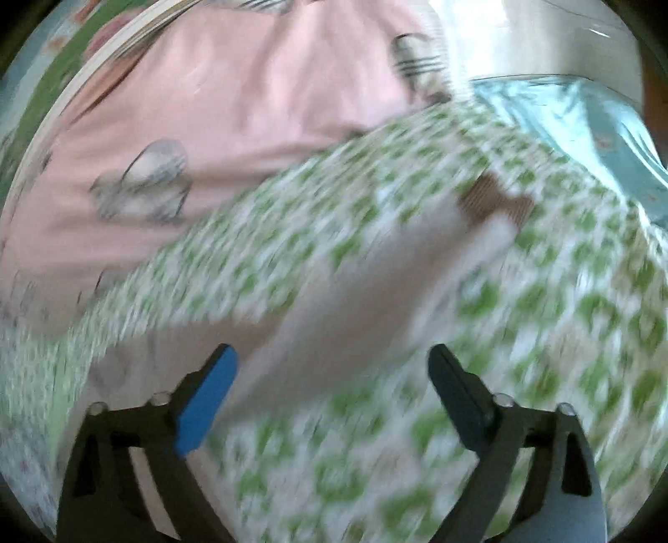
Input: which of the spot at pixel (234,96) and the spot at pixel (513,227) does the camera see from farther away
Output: the spot at pixel (234,96)
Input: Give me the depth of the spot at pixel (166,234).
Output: 41.2 centimeters
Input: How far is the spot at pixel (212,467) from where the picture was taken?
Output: 18.0 centimeters
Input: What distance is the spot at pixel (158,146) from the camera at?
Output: 31.1 centimeters
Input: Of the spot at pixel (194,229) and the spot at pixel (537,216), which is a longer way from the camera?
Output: the spot at pixel (194,229)
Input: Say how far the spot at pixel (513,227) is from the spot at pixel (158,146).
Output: 49.5 centimeters
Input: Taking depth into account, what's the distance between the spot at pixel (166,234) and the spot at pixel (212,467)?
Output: 40.2 centimeters
